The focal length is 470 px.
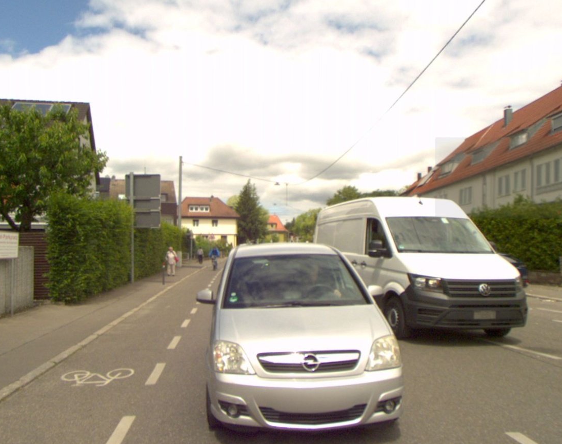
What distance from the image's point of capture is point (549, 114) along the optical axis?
35118mm

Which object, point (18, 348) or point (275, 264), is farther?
point (18, 348)

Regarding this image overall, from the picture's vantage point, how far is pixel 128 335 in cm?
886

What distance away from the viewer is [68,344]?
7.82m

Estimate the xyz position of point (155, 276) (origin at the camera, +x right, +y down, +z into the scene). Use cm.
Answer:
(-689, 295, 2419)

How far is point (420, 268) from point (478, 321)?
122cm

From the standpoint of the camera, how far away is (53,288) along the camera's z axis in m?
11.6

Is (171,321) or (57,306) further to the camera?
(57,306)

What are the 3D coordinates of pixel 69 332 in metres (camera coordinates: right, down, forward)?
(-4.33, 2.25, 8.92)

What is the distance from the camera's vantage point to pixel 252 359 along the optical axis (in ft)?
11.7

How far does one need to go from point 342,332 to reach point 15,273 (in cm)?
938

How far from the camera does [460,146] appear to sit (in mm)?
55820

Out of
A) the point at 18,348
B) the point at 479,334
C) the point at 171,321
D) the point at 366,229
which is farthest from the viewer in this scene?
the point at 171,321

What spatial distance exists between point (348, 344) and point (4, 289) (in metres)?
9.19

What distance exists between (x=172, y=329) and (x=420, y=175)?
75.6 m

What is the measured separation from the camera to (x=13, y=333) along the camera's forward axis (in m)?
8.64

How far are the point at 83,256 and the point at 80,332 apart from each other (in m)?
3.65

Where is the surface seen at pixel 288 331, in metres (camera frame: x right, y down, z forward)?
(0.03, 0.95, 3.99)

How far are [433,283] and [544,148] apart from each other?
28.1 meters

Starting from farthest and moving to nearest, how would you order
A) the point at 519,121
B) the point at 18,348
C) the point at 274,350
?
1. the point at 519,121
2. the point at 18,348
3. the point at 274,350

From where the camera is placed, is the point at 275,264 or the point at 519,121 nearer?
the point at 275,264

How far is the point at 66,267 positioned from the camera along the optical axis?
11719 mm

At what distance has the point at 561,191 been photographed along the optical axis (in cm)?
3053
